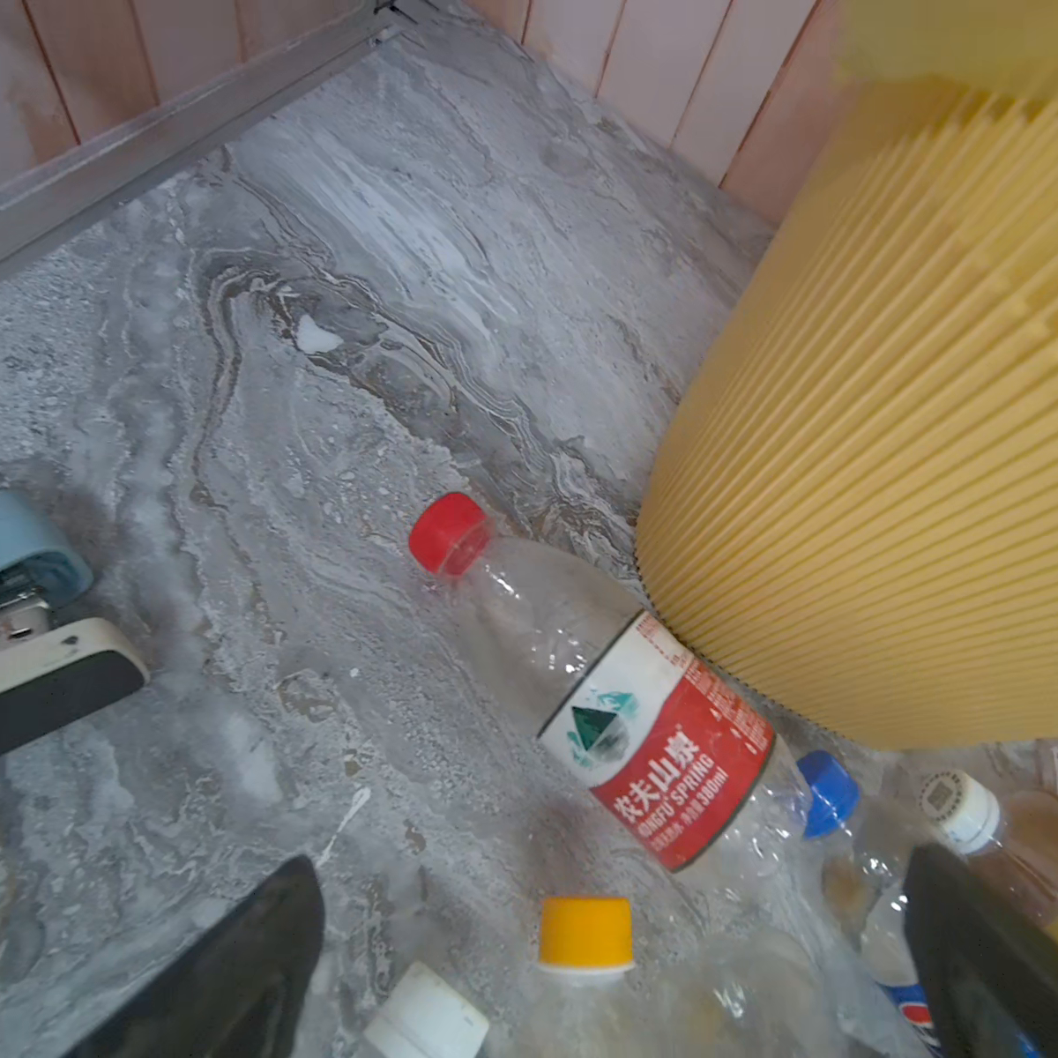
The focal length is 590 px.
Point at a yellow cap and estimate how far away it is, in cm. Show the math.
Pixel: (586, 923)
Edges: (540, 933), (631, 933)
Size in the image = 631 - 540 = 91 px
Real size ~ 2.9 cm
Depth = focal length * real size / size in the image = 590 * 2.9 / 91 = 18.8 cm
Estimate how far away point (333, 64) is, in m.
0.36
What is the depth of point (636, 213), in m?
0.41
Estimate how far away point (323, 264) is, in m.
0.30
